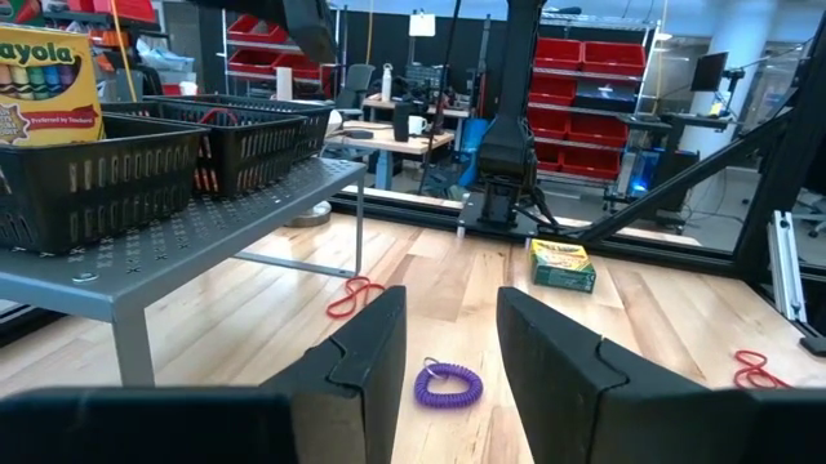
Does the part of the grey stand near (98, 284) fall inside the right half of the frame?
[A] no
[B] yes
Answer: A
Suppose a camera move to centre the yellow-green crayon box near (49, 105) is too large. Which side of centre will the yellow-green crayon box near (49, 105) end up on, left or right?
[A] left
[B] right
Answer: B
